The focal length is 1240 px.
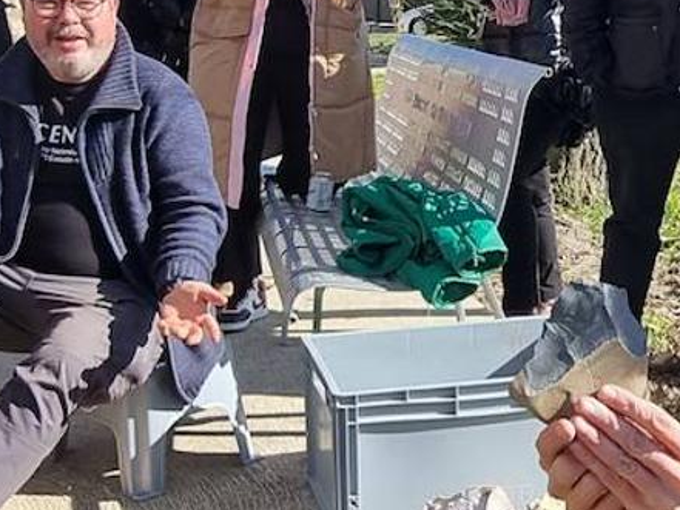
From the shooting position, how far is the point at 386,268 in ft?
13.9

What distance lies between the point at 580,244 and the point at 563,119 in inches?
71.7

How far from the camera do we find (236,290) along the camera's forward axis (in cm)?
528

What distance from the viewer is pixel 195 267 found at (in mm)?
3573

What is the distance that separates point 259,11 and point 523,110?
1.18m

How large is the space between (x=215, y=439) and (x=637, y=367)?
1.90 meters

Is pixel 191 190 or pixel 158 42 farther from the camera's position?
pixel 158 42

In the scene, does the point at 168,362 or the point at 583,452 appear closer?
the point at 583,452

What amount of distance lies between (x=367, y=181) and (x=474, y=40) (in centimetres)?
238

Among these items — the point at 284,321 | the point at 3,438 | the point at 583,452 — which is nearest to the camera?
the point at 583,452

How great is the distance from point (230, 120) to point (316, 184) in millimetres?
530

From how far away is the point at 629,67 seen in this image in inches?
168

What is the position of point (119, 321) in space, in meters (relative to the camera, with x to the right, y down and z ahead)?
(-0.62, 0.19, 3.60)

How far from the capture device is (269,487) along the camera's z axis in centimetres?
382

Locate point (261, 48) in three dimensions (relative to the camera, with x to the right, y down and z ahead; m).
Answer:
(-0.29, -0.79, 4.84)

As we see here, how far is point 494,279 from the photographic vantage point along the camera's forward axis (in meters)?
5.61

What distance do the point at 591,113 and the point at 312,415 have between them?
1.83 metres

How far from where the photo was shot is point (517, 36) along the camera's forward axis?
5066mm

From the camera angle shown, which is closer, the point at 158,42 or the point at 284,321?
the point at 284,321

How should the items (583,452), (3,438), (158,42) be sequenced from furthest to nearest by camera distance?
1. (158,42)
2. (3,438)
3. (583,452)

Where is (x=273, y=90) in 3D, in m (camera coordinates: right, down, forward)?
(-0.25, -0.64, 4.91)

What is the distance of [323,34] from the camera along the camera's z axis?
4811 mm

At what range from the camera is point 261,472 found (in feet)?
12.9
